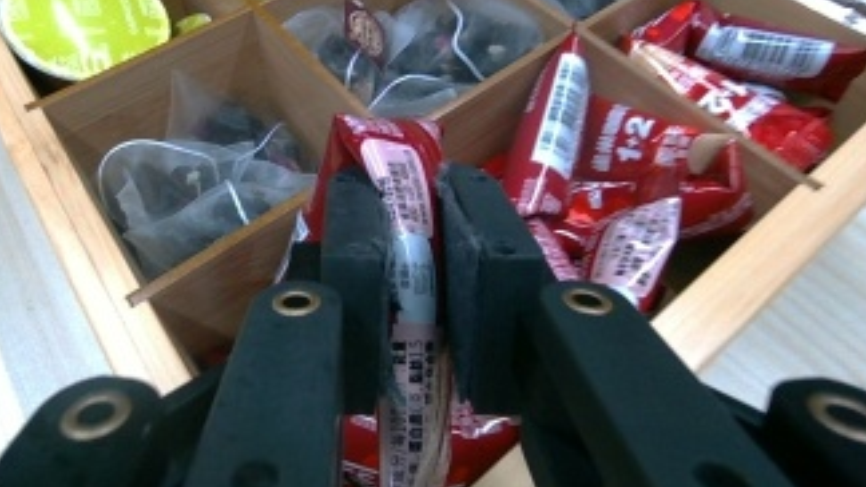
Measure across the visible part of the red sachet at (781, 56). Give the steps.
True size ≈ 6.1 cm
Endpoints: (651, 21), (855, 76)
Size in pixels = sqrt((855 - 651)^2 + (76 - 21)^2) = 211 px
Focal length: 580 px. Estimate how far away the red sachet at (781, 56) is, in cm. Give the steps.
Distance from the camera = focal length * true size / size in pixels = 580 * 6.1 / 211 = 16.8 cm
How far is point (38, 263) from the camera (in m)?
0.213
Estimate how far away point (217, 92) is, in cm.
18.9
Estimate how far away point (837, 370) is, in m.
0.182
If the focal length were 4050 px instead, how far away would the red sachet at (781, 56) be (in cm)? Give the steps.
Distance from the camera = focal length * true size / size in pixels = 4050 * 6.1 / 211 = 117.1 cm
